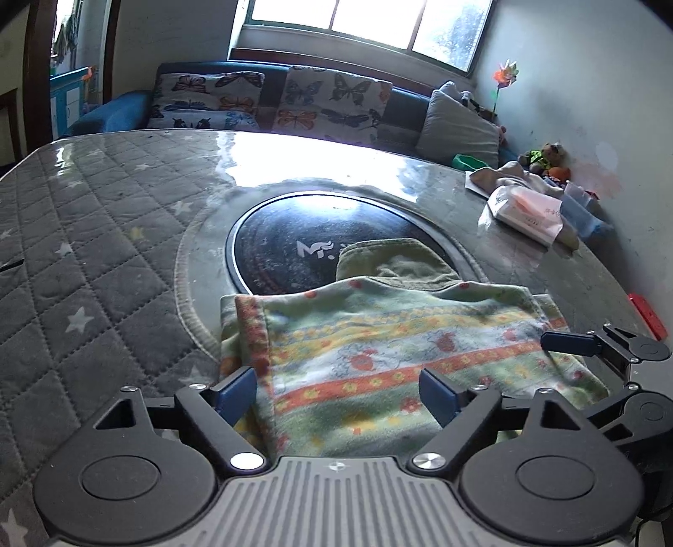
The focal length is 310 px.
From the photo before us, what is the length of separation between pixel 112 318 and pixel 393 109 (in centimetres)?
197.9

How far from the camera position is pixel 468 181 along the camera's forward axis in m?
0.57

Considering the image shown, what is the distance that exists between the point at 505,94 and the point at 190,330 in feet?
9.20

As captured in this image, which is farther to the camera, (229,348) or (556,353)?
(556,353)

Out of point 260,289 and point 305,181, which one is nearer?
point 260,289

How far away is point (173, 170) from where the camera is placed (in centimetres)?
34.3

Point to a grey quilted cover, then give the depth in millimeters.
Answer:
(84, 253), 210 millimeters

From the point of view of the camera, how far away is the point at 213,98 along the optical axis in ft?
4.38

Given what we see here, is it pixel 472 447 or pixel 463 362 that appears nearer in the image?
pixel 472 447

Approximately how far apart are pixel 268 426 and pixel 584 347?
0.26 metres

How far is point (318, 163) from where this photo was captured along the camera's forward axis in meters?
0.45

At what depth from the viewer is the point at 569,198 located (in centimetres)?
127.1

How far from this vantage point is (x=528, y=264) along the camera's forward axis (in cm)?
38.4

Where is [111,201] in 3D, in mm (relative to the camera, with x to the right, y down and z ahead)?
(-254, -105, 270)

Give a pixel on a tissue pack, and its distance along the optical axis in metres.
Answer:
(526, 211), 0.433 metres

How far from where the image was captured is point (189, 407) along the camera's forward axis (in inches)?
3.08

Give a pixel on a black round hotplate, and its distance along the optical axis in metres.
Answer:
[286,236], 0.296 metres

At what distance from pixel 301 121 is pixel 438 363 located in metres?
1.70

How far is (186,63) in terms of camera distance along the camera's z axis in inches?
49.89

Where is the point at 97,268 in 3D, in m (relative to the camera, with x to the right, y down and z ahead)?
(-0.201, -0.022, 0.203)
